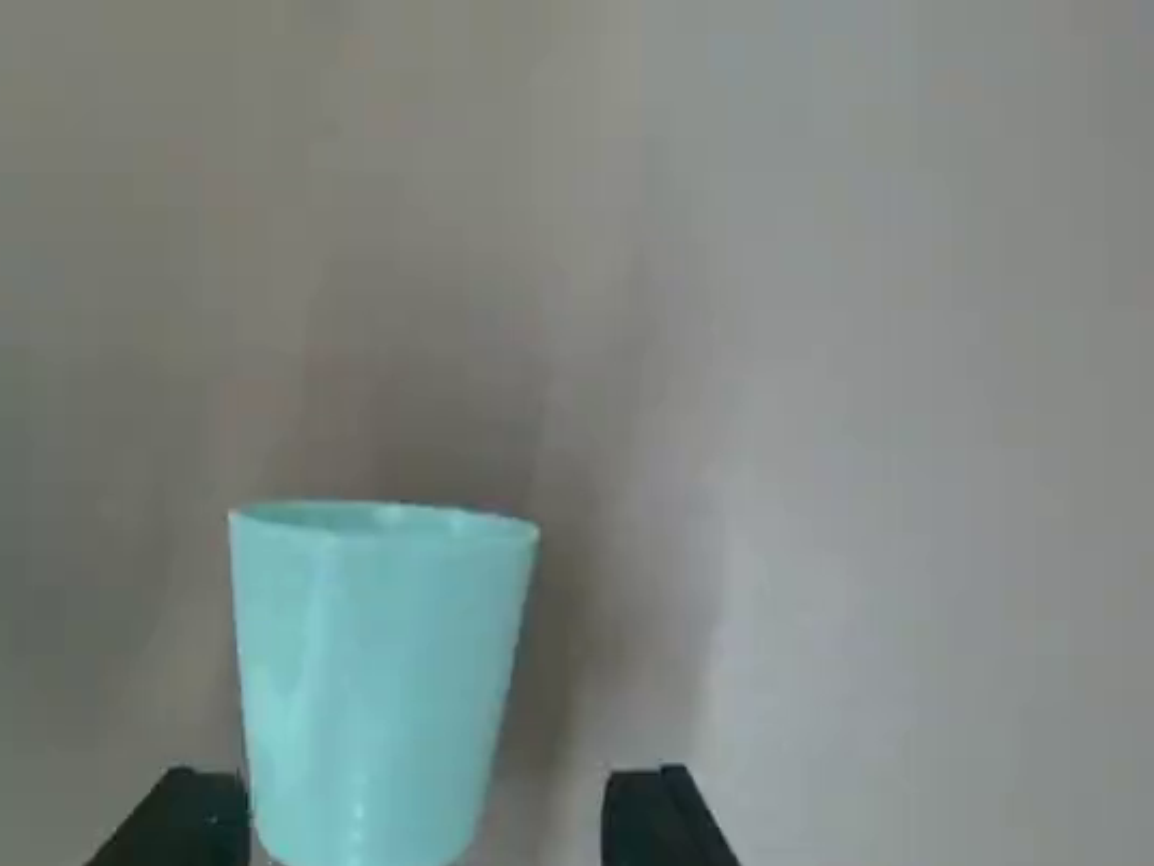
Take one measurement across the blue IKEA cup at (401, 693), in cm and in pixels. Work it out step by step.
Actual span: about 6.1 cm
Edge pixels: (242, 690), (504, 696)
Span in the image = sqrt((504 - 242)^2 + (696 - 690)^2) = 262 px
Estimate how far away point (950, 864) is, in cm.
22.2
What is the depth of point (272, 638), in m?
0.183
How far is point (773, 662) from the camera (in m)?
0.228
